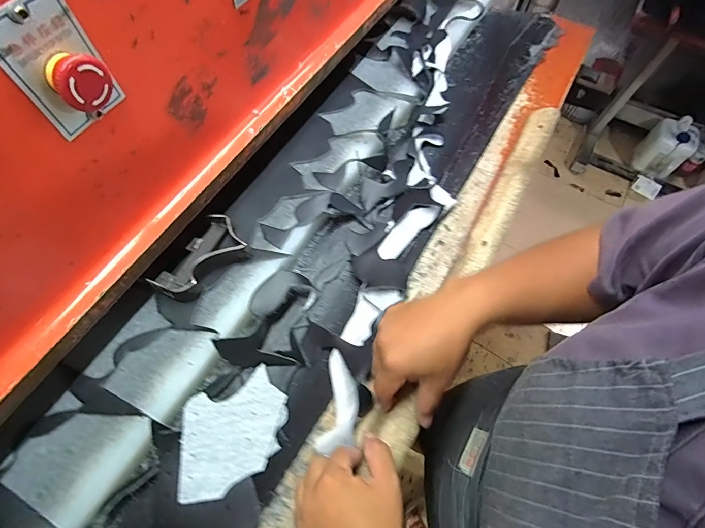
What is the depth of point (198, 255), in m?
0.432
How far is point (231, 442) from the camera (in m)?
0.401
